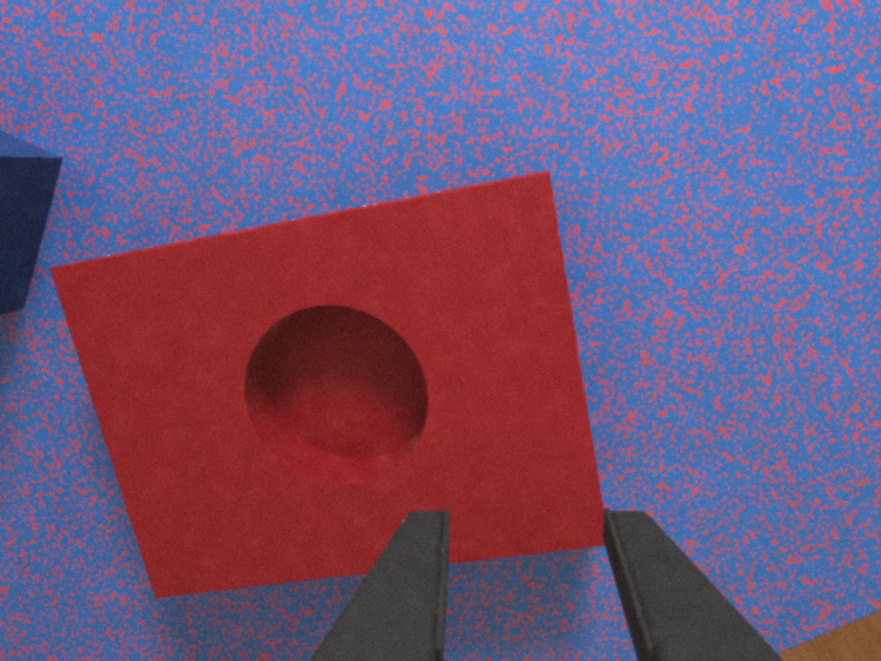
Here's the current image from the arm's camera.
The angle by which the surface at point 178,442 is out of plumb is 90°.
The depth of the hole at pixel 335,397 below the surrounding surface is 1.5 cm.
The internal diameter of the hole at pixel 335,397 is 4.5 cm.
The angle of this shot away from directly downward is 15°.
